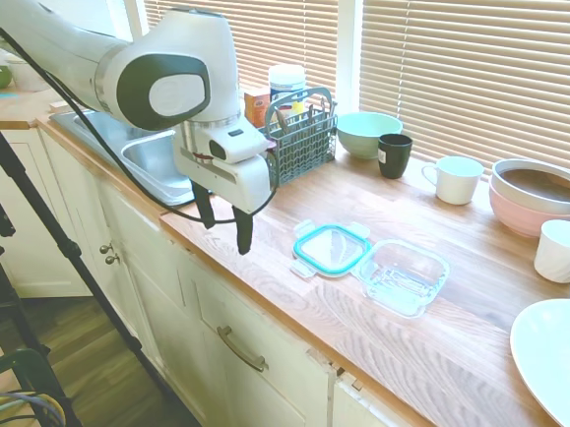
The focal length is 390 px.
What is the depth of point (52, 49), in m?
0.43
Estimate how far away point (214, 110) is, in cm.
50.6
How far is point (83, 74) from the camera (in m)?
0.45
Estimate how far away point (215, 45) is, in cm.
47.1
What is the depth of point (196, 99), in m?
0.46
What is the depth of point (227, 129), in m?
0.52
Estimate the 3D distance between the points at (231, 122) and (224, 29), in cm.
11.7
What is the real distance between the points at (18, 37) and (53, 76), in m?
0.06
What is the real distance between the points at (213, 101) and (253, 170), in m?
0.10
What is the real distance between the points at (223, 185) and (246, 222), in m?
0.07
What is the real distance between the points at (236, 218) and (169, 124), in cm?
19.0
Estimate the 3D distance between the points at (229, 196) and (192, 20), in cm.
23.4
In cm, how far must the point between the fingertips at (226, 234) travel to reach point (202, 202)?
6.8
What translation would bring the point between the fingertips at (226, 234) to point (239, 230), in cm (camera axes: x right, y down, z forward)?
3.3, -1.3, -5.9
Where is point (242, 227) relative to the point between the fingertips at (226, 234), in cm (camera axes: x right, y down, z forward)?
3.7, -1.7, -5.8
